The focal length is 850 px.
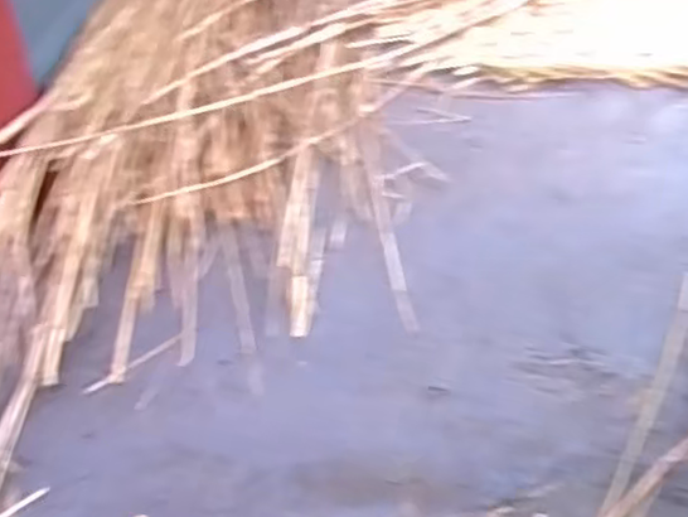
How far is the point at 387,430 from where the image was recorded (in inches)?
46.68

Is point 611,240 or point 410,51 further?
point 410,51

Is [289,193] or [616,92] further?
[616,92]

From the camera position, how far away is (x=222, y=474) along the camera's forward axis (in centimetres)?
116.9

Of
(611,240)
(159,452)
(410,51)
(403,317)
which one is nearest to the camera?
(159,452)

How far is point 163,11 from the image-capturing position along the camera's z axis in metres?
2.017

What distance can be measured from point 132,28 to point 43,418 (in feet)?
3.377

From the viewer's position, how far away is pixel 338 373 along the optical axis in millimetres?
1247

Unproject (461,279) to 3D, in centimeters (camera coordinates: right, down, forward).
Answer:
(18.6, 3.5, 138.8)

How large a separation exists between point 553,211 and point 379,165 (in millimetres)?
322

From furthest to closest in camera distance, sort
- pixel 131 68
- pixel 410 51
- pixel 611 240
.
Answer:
pixel 410 51 → pixel 131 68 → pixel 611 240

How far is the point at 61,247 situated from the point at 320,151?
51.7 cm

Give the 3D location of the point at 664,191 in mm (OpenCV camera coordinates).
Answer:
(551, -113, 1546)

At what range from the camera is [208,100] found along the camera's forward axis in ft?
5.712

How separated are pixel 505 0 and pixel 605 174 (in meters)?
0.822

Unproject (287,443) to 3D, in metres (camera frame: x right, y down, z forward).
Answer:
(-0.079, 0.261, 1.188)

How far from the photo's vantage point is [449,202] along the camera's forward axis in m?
1.534

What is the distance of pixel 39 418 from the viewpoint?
1.212 m

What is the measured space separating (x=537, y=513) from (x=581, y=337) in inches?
12.08

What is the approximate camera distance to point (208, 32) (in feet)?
6.476

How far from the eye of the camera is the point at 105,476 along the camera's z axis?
3.820 feet

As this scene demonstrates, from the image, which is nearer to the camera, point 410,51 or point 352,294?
point 352,294

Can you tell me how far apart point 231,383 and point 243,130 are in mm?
606
